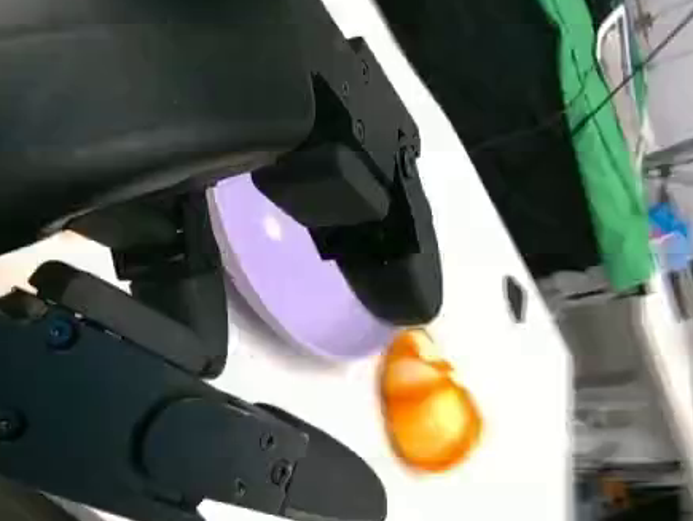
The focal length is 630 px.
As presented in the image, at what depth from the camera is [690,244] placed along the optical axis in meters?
1.392

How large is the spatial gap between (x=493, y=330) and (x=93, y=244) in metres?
0.462

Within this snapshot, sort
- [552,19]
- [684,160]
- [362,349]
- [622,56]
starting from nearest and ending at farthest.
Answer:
[362,349] → [552,19] → [622,56] → [684,160]

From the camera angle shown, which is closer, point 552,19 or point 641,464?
point 552,19

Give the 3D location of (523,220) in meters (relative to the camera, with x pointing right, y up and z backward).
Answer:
(0.284, 0.063, -1.031)

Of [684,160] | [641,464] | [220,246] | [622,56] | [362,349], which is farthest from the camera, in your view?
[641,464]

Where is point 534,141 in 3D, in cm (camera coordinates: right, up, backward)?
(27.4, 17.4, -94.2)

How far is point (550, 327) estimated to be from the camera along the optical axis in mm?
818

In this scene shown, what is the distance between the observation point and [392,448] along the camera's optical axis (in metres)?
0.425

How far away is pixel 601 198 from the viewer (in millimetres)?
965

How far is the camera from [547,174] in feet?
3.187

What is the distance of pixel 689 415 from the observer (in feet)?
4.302

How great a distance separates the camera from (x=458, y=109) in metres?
0.935

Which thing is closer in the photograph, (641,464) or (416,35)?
(416,35)

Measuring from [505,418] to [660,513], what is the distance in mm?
2275

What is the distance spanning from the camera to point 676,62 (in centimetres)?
209.3

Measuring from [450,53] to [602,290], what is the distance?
0.489m

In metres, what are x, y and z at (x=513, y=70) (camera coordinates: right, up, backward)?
(0.228, 0.259, -0.885)

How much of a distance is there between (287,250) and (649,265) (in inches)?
32.46

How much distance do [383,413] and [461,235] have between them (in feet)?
0.860

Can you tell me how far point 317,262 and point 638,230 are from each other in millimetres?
762

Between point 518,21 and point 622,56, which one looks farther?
point 622,56

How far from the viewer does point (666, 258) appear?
4.483 ft
